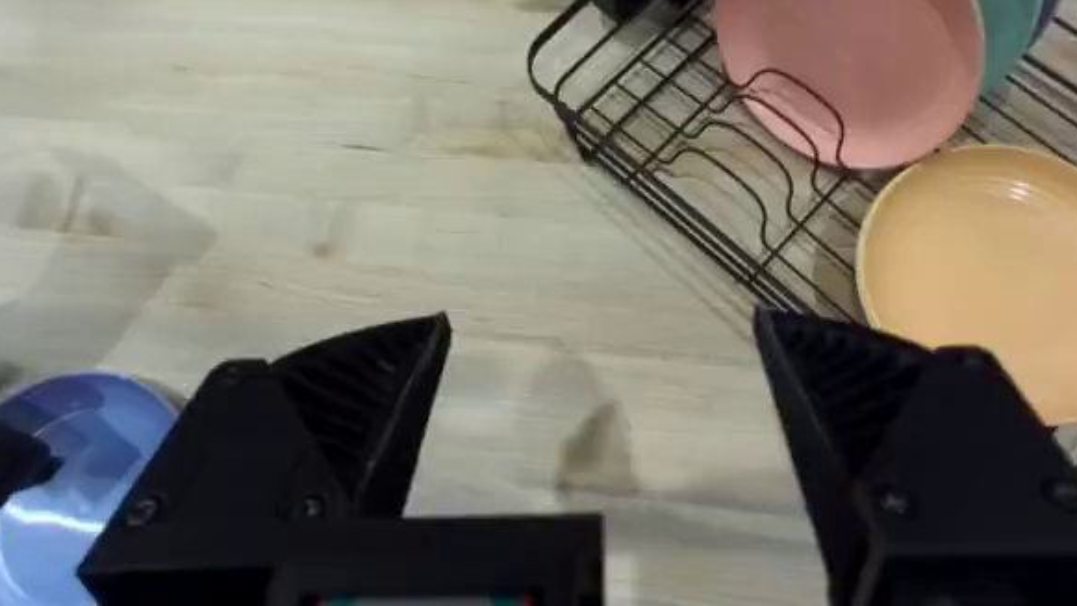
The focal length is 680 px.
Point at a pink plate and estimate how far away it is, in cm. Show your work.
Position in the image: (846, 12)
Edge pixels: (723, 53), (981, 53)
Apparent size = 981 - 723 = 258 px
True size ~ 16.6 cm
Distance from the camera = focal length * true size / apparent size = 680 * 16.6 / 258 = 43.8 cm
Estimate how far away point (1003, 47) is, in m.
0.393
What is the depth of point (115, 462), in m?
0.448
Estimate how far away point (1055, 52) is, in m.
0.509
